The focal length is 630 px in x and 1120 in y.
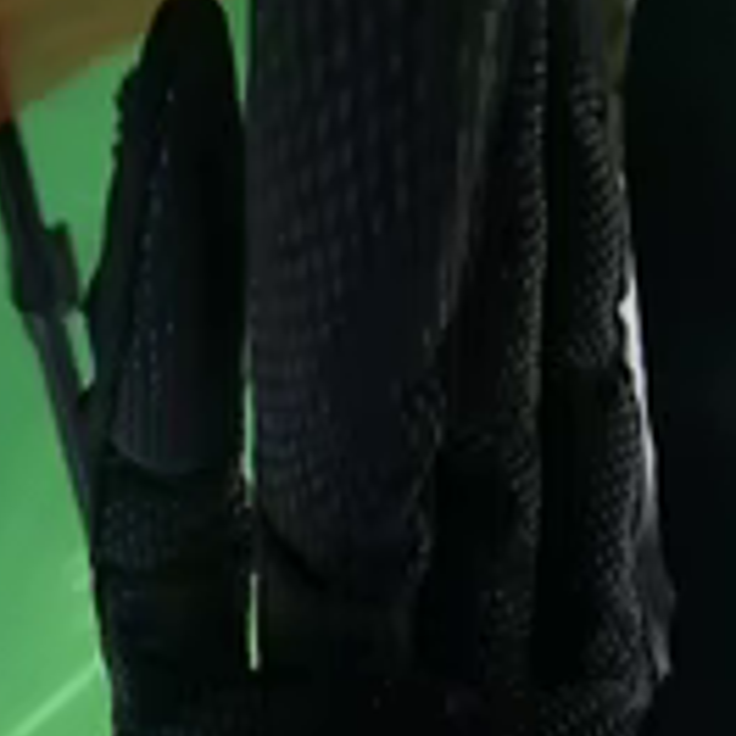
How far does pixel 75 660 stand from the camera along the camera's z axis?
1150mm

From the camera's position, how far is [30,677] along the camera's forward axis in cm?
113.1

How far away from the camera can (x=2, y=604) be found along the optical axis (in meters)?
1.114

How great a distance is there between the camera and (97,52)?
35.7cm

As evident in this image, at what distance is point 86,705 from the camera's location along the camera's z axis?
3.801 ft

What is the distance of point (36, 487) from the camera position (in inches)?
44.13
